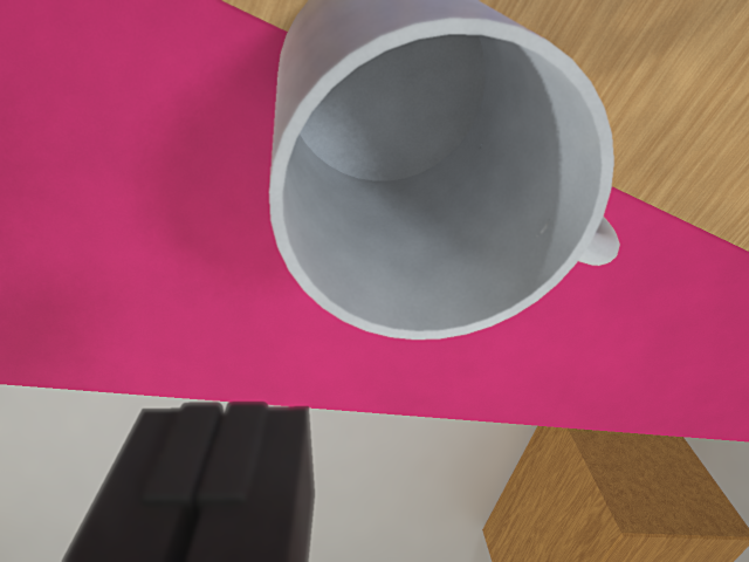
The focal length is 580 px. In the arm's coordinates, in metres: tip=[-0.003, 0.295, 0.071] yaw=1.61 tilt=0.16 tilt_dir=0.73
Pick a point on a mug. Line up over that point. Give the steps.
Mug: pixel (433, 165)
Where the gripper would land: (266, 129)
Gap right in the image ≈ 0.068 m
Gap up in the image ≈ -0.017 m
Image right, in the arm's axes = (cos(yaw), sin(yaw)) = (cos(1.61), sin(1.61)) = (-0.039, 0.999)
Image up, in the arm's axes = (-sin(yaw), cos(yaw)) = (-0.999, -0.039)
Move = gap right × image right + gap up × image up = 0.068 × (-0.039, 0.999) + (-0.017) × (-0.999, -0.039) = (0.014, 0.069) m
New position = tip + move = (-0.003, 0.295) + (0.014, 0.069) = (0.011, 0.364) m
Distance to move = √(0.014² + 0.069²) = 0.070 m
Lined up before the move (within 0.02 m)? 0.070 ≥ 0.02, so no
